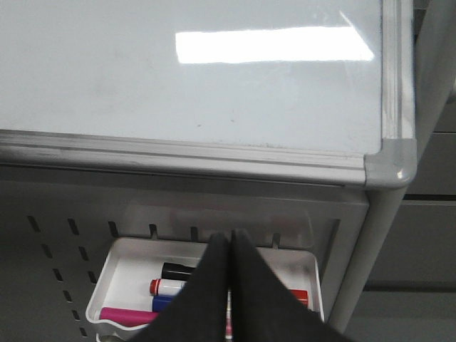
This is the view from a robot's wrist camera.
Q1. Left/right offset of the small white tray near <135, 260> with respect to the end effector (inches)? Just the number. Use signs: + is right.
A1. -3.6

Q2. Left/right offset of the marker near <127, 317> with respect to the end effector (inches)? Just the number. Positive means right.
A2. -3.5

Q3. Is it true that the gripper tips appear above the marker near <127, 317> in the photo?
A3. yes

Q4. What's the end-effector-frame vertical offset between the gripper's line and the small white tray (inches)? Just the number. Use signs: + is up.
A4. -5.5

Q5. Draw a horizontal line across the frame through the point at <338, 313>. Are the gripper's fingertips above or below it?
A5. above

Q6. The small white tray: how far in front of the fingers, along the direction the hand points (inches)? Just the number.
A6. 7.7

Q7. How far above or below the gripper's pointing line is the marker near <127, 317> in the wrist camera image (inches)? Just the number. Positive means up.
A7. -6.3

